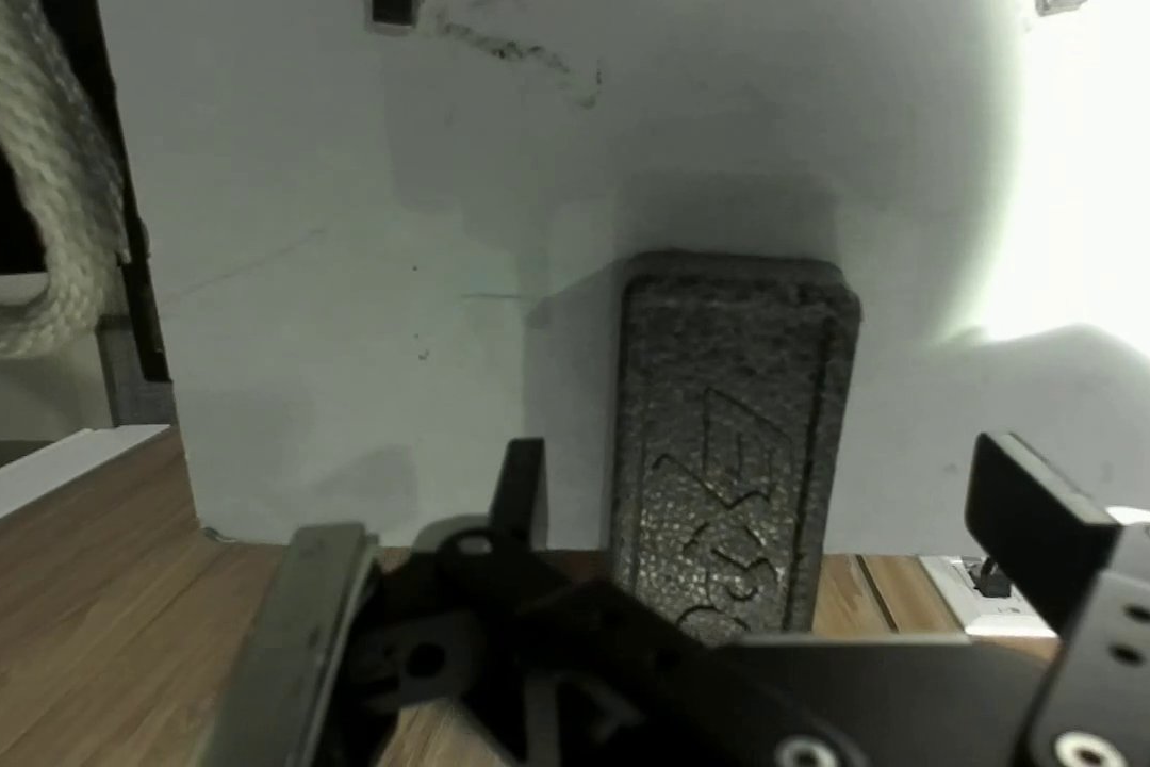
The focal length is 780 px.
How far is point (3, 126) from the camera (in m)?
0.201
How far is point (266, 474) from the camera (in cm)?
21.5
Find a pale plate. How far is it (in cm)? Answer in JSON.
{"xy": [345, 351], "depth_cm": 20.3}
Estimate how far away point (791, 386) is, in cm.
17.8
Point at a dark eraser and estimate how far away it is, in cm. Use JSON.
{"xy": [736, 449], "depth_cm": 18.5}
